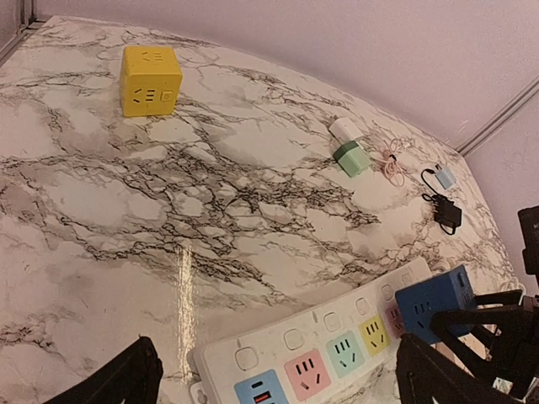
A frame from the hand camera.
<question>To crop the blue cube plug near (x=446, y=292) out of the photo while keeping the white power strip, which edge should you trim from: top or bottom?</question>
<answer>Top</answer>
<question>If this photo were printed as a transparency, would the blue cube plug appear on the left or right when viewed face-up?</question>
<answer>Right</answer>
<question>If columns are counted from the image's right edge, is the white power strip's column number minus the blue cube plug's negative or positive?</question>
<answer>Positive</answer>
